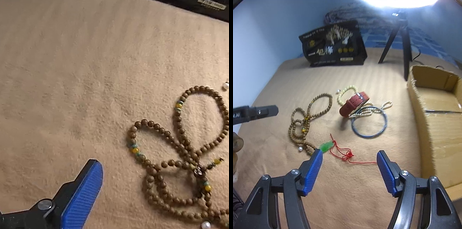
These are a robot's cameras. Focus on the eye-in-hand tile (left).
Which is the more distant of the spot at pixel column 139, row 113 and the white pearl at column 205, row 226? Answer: the spot at pixel column 139, row 113
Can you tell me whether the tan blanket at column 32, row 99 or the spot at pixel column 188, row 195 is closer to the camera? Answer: the spot at pixel column 188, row 195
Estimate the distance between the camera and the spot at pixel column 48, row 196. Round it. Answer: 17 centimeters
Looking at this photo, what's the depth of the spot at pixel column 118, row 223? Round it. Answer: 17 centimeters
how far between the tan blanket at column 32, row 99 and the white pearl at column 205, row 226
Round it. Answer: 22 centimeters
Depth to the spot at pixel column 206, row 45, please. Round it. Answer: 25 centimeters
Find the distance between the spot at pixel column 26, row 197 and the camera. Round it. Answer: 17 centimeters
